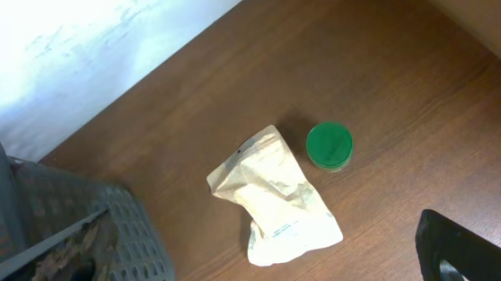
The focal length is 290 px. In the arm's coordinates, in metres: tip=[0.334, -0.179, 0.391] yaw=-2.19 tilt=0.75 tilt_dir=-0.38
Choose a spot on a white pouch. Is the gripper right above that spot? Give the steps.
White pouch: at (258, 179)
Spot straight below the gripper: (323, 211)
Error right in the image ≈ -0.101 m
Error up in the image ≈ 0.050 m
Image right, in the arm's axes = (cos(yaw), sin(yaw)) = (cos(-2.19), sin(-2.19)) = (-0.580, -0.814)
Image up, in the arm's axes = (-sin(yaw), cos(yaw)) = (0.814, -0.580)
Move = error right * image right + error up * image up = -0.101 * (-0.580, -0.814) + 0.050 * (0.814, -0.580) = (0.099, 0.053) m
Target = tip + move = (0.334, -0.179) + (0.099, 0.053) = (0.433, -0.126) m
Length of the move = sqrt(0.099^2 + 0.053^2) = 0.112 m
Lined up (within 0.02 m)? 0.112 >= 0.02, so no
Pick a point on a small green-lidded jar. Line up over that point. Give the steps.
Small green-lidded jar: at (329, 141)
Spot straight below the gripper: (323, 211)
Error right in the image ≈ 0.017 m
Error up in the image ≈ 0.097 m
Image right, in the arm's axes = (cos(yaw), sin(yaw)) = (cos(-2.19), sin(-2.19)) = (-0.580, -0.814)
Image up, in the arm's axes = (-sin(yaw), cos(yaw)) = (0.814, -0.580)
Move = error right * image right + error up * image up = 0.017 * (-0.580, -0.814) + 0.097 * (0.814, -0.580) = (0.069, -0.070) m
Target = tip + move = (0.334, -0.179) + (0.069, -0.070) = (0.403, -0.249) m
Length of the move = sqrt(0.069^2 + (-0.070)^2) = 0.098 m
Lined up before the move (within 0.02 m)? 0.098 >= 0.02, so no
